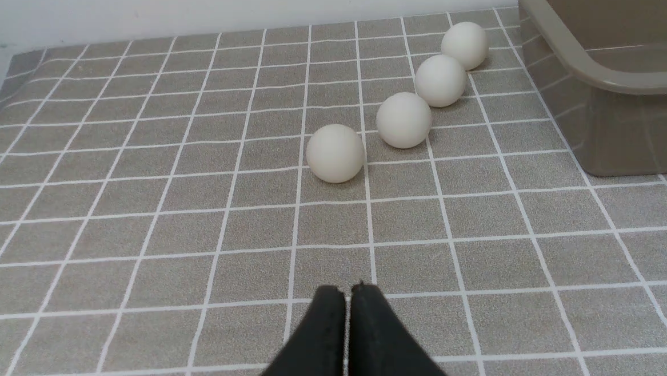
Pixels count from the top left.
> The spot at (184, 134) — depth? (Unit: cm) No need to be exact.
42 cm
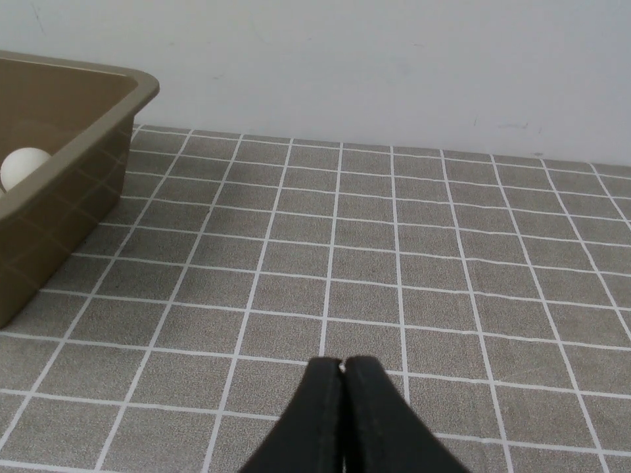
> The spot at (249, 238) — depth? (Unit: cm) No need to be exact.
43 cm
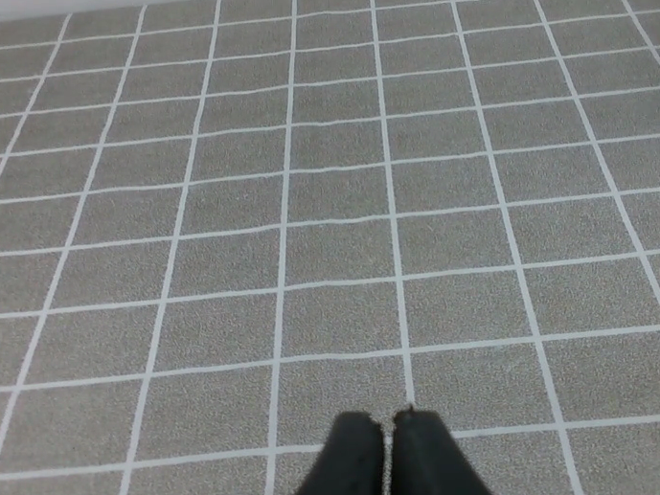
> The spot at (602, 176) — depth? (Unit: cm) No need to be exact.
38 cm
